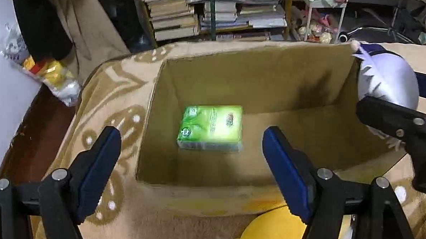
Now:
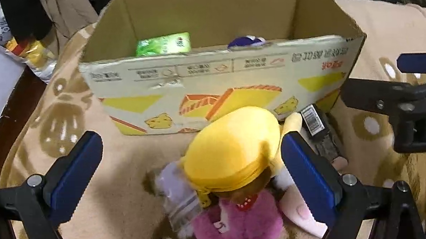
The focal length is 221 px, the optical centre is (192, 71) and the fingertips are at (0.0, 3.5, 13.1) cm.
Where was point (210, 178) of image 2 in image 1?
out of view
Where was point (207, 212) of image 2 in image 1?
out of view
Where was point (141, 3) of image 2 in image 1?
[188, 73]
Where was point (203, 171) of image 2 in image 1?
out of view
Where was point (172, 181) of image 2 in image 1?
out of view
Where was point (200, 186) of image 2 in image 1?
out of view
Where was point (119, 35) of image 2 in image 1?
[166, 110]
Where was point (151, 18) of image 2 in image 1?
[198, 87]
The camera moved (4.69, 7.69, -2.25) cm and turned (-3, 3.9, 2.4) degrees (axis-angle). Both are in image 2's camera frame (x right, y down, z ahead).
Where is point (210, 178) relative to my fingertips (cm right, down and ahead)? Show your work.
In image 1: out of view, so can't triangulate
Depth by eye ≈ 14.8 cm
Right of the camera ≈ 1.4 cm
Down from the camera ≈ 7.9 cm
Offset = (right, down, depth) − fingertips = (1.4, 7.9, 14.8) − (0.0, 3.5, 13.1) = (1.4, 4.4, 1.7) cm
Would closing now pinch that exact spot? no
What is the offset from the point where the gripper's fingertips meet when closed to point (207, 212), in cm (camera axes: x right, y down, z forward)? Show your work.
In image 1: out of view, so can't triangulate
Depth by eye ≈ 15.4 cm
Right of the camera ≈ 1.2 cm
Down from the camera ≈ 11.7 cm
Offset = (right, down, depth) − fingertips = (1.2, 11.7, 15.4) − (0.0, 3.5, 13.1) = (1.2, 8.2, 2.3) cm
Would closing now pinch that exact spot? no
